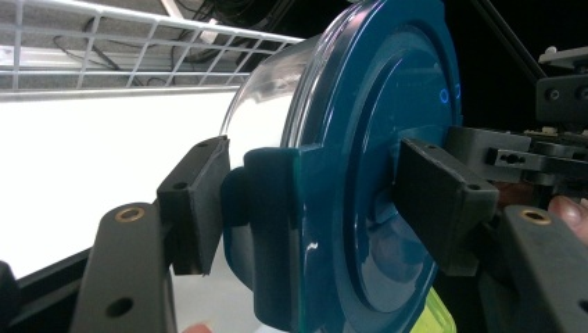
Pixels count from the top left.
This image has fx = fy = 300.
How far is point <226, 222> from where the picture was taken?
9.5 centimetres
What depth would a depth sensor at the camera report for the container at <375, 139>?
10.1 centimetres
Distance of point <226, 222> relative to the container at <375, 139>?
5.6 centimetres
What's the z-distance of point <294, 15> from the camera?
126.4 centimetres
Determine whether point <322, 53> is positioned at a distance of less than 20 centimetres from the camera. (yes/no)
yes
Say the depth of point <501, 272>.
6.8 centimetres
